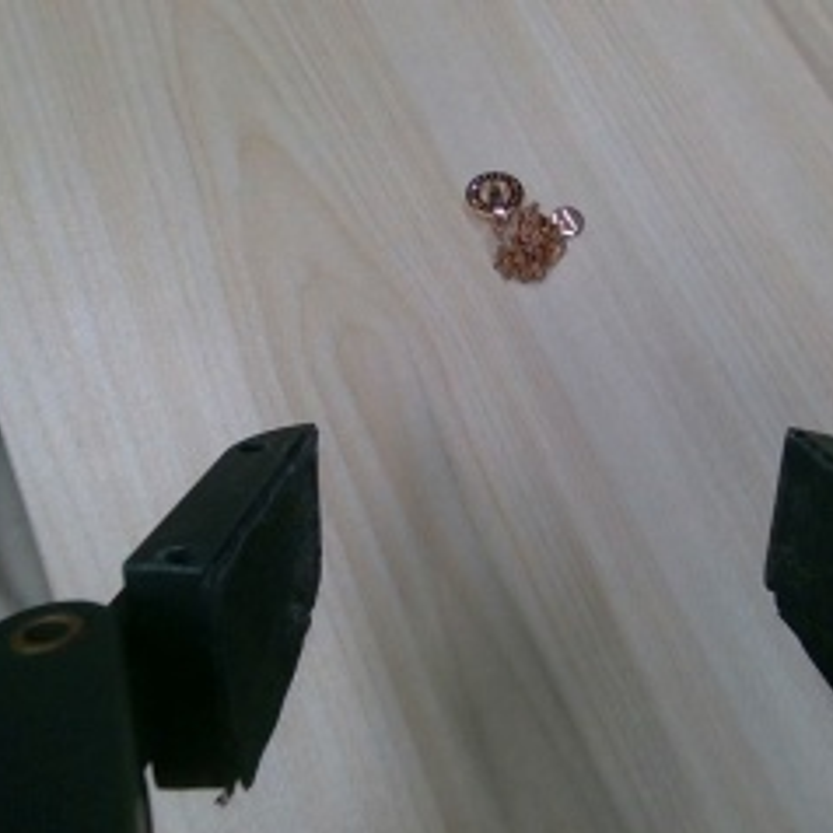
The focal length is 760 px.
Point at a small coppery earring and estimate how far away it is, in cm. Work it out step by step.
Pixel: (530, 236)
Endpoints: (469, 206), (561, 255)
Apparent size = √((561 - 469)² + (255 - 206)²) = 104 px
True size ≈ 2.3 cm
Depth = focal length · true size / apparent size = 760 · 2.3 / 104 = 16.8 cm
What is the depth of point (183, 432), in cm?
15.1
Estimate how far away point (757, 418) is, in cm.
15.5
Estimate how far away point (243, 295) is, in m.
0.159
